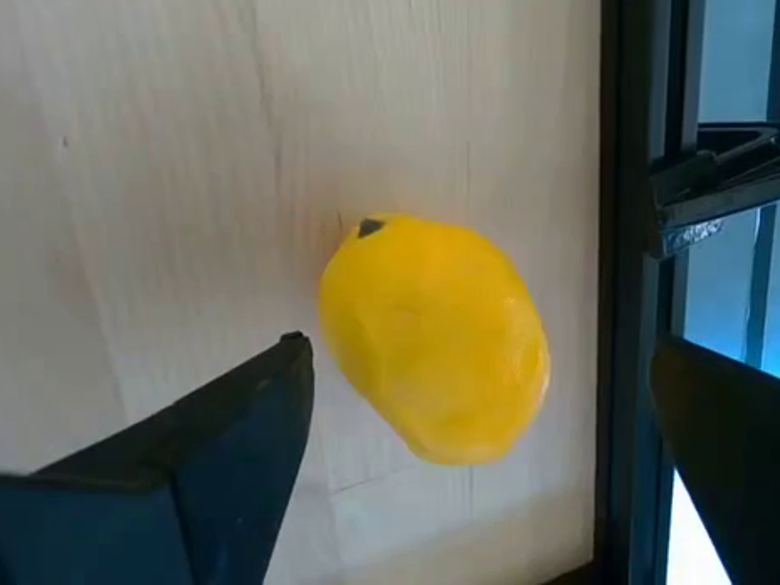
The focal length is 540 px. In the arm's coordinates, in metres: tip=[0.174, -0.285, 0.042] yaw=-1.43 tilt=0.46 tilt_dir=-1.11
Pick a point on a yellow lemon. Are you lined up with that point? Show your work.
Yellow lemon: at (437, 343)
Where the gripper would land: (463, 366)
Gap right in the picture ≈ -0.003 m
Gap up in the picture ≈ 0.005 m
Picture right, in the arm's axes = (cos(yaw), sin(yaw)) = (cos(-1.43), sin(-1.43)) = (0.140, -0.990)
Picture up, in the arm's axes = (-sin(yaw), cos(yaw)) = (0.990, 0.140)
Move = gap right * picture right + gap up * picture up = -0.003 * (0.140, -0.990) + 0.005 * (0.990, 0.140) = (0.005, 0.004) m
Goal = tip + move = (0.174, -0.285) + (0.005, 0.004) = (0.179, -0.281) m
Length of the move = sqrt(0.005^2 + 0.004^2) = 0.006 m
Lined up (within 0.02 m)? 0.006 < 0.02, so yes
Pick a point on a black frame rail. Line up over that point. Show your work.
Black frame rail: at (641, 232)
Where the gripper would land: (463, 366)
Gap right in the picture ≈ 0.077 m
Gap up in the picture ≈ 0.020 m
Picture right, in the arm's axes = (cos(yaw), sin(yaw)) = (cos(-1.43), sin(-1.43)) = (0.140, -0.990)
Picture up, in the arm's axes = (-sin(yaw), cos(yaw)) = (0.990, 0.140)
Move = gap right * picture right + gap up * picture up = 0.077 * (0.140, -0.990) + 0.020 * (0.990, 0.140) = (0.031, -0.073) m
Goal = tip + move = (0.174, -0.285) + (0.031, -0.073) = (0.205, -0.358) m
Length of the move = sqrt(0.031^2 + (-0.073)^2) = 0.079 m
Already lined up (within 0.02 m)? 0.079 >= 0.02, so no
